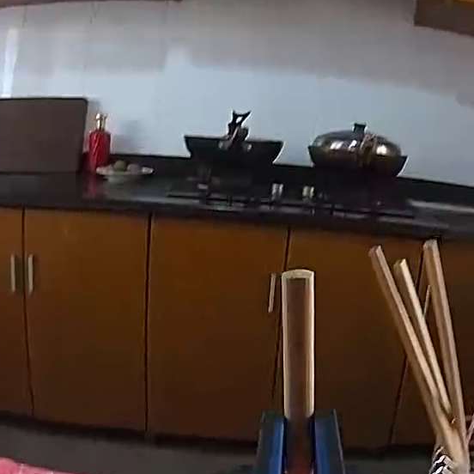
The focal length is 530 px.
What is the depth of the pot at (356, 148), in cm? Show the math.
Actual size ≈ 28.2 cm
Opposite edges: (311, 142), (402, 153)
Size in pixels = √((402 − 311)² + (153 − 142)²) = 92 px
Depth = focal length × actual size ÷ size in pixels = 530 × 28.2 ÷ 92 = 162.5 cm
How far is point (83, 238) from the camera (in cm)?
135.8
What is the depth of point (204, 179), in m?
1.632
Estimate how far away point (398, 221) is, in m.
1.443
